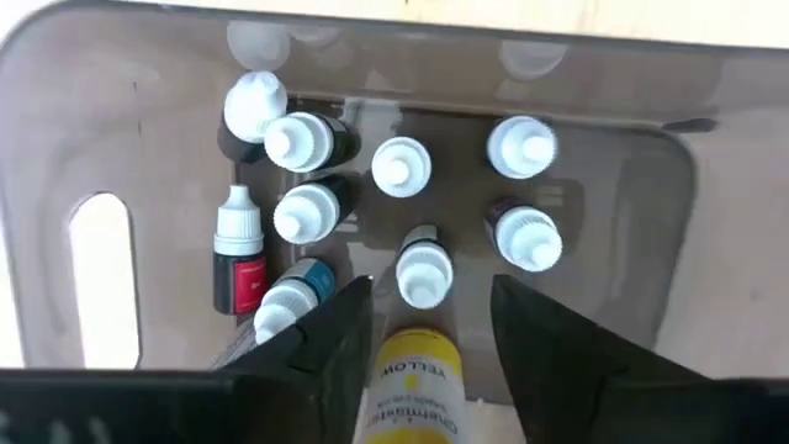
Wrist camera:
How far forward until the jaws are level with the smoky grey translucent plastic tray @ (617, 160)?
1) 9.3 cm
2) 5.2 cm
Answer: 2)
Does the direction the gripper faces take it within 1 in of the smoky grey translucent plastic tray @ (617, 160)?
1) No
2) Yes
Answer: 1)
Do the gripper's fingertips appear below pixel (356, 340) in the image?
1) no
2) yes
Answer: 1)
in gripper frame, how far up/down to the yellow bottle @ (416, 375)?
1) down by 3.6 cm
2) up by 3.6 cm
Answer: 1)
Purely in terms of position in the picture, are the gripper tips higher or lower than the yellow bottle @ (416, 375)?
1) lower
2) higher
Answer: 2)
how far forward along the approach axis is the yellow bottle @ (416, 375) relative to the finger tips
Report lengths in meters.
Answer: 0.011 m.
